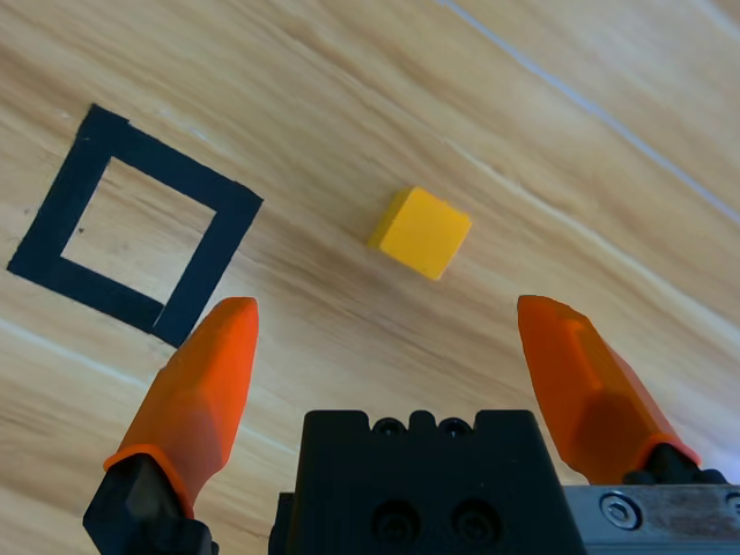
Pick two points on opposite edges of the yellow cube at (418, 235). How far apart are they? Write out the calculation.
True span ≈ 3.9 cm
Edge pixels: (403, 262), (440, 200)
Span in pixels = √((440 - 403)² + (262 - 200)²) = 72 px
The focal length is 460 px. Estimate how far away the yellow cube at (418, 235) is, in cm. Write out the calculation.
Distance = focal length × true span / span in pixels = 460 × 3.9 / 72 = 24.9 cm
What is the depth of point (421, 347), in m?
0.295
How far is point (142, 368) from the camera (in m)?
0.266
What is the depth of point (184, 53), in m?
0.247
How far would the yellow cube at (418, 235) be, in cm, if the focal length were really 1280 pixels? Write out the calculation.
Distance = focal length × true span / span in pixels = 1280 × 3.9 / 72 = 69.3 cm
